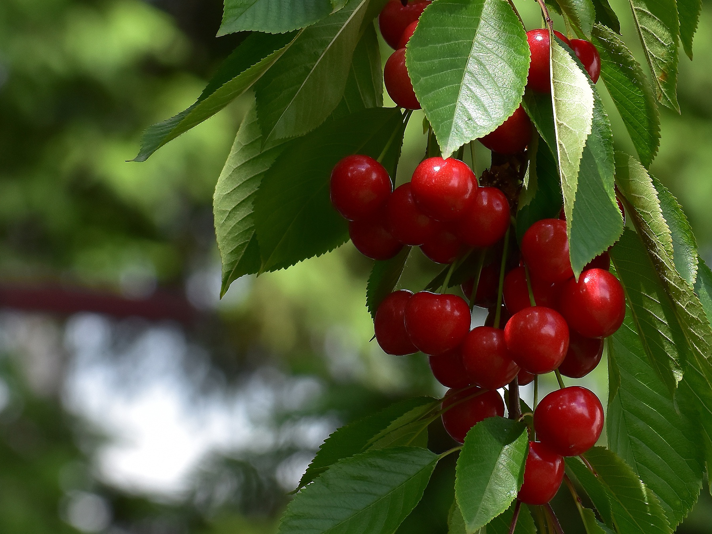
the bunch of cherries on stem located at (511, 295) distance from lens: 45.1 cm
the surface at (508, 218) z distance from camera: 44.1 cm
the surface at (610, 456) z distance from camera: 43.1 cm
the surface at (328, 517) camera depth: 41.5 cm
